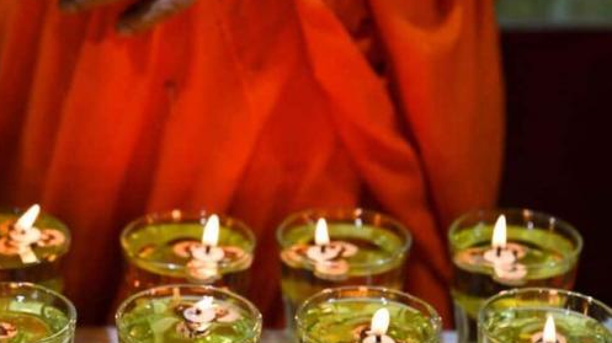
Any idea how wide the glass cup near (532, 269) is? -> 0.07 m
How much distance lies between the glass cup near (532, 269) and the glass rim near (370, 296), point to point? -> 0.10 m
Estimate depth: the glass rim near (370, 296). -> 1.19 m
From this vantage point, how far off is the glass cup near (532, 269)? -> 1.22 m
